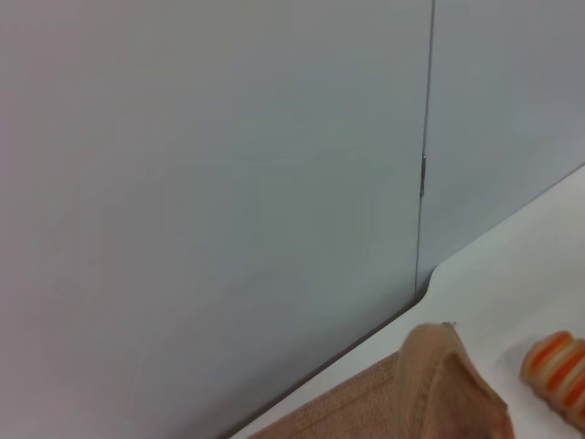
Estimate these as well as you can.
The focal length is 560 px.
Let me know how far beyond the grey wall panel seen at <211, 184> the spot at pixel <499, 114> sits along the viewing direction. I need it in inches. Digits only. 6.3
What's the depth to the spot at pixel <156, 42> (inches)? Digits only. 11.4
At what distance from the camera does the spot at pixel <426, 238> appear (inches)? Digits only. 21.7
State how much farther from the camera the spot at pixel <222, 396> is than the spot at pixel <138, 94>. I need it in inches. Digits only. 7.2
